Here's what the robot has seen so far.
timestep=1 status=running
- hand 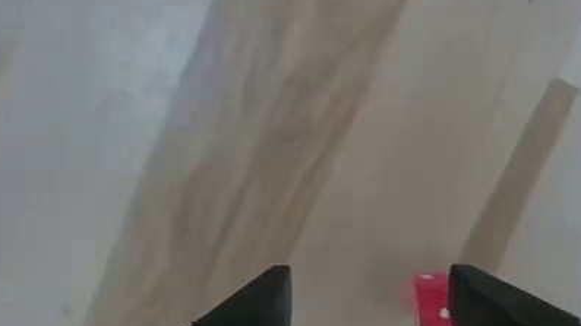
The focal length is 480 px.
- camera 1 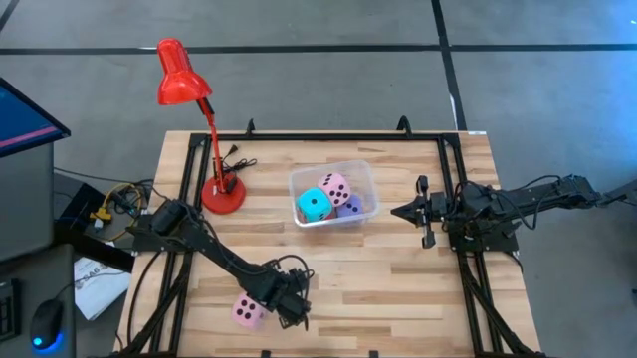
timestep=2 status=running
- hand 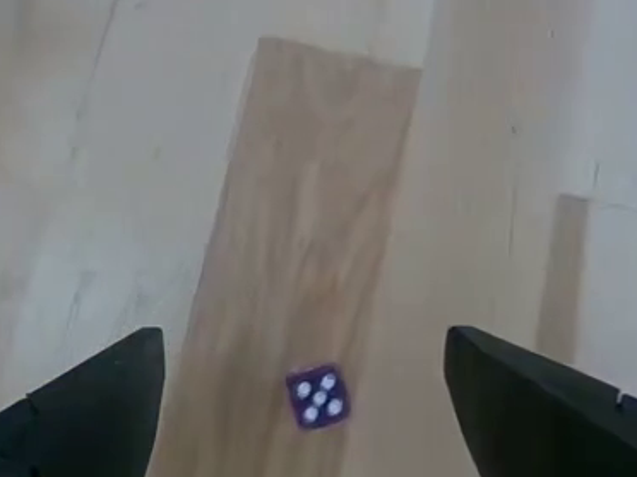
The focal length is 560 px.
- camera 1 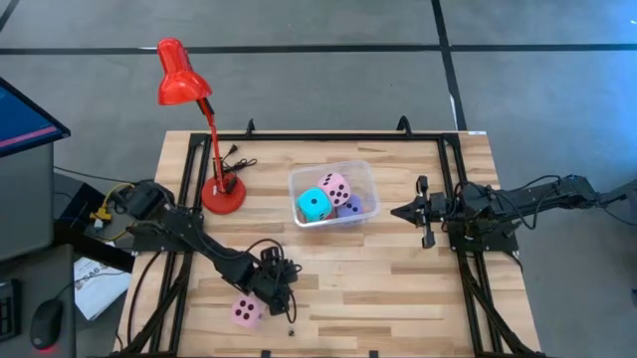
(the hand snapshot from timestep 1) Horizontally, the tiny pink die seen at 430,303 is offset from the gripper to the right.
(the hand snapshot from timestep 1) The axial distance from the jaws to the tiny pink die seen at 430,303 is 2cm.
